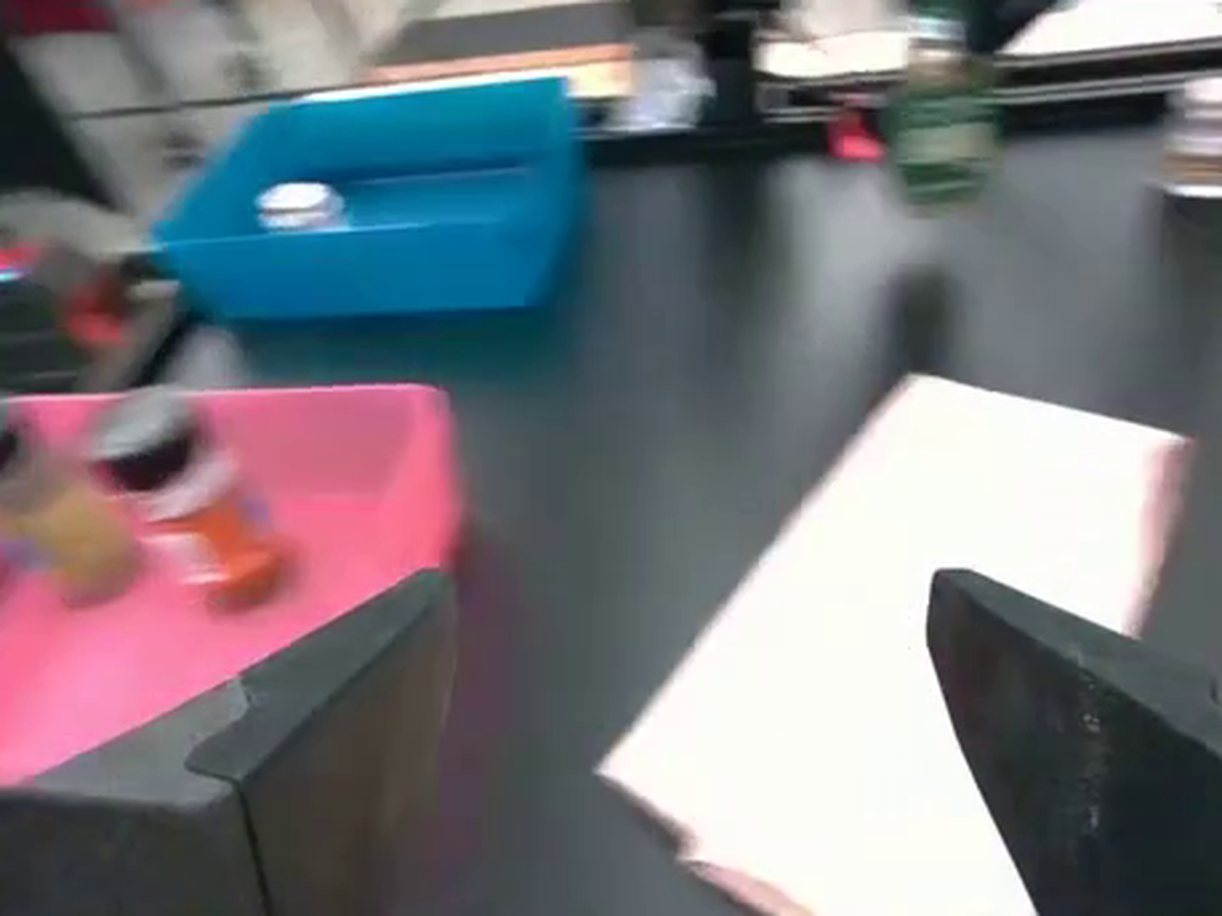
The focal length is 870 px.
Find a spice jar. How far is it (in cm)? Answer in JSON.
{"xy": [158, 456], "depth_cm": 33.7}
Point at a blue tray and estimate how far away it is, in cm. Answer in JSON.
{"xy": [453, 163], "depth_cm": 64.6}
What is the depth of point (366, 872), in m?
0.079
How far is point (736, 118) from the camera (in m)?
0.622
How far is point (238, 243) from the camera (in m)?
0.514
